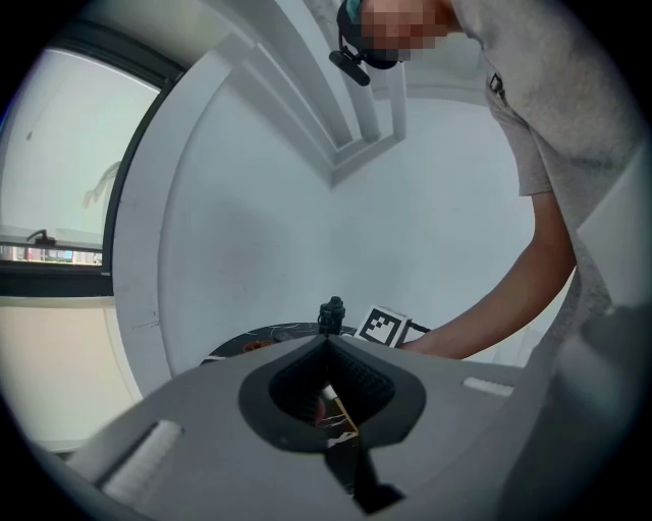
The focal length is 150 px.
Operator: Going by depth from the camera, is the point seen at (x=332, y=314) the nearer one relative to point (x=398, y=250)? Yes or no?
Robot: Yes
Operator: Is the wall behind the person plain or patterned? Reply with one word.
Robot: Plain
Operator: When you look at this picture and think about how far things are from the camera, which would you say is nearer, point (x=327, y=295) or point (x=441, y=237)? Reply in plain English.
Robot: Between point (x=327, y=295) and point (x=441, y=237), the one more in the foreground is point (x=441, y=237).
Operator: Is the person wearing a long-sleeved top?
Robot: No, the sleeves are short.
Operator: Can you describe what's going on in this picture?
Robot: A fisheye view over a grey gripper shows a person in a grey shirt reaching down beside a block with a black-and-white marker, in a white-walled room with a window on the left.
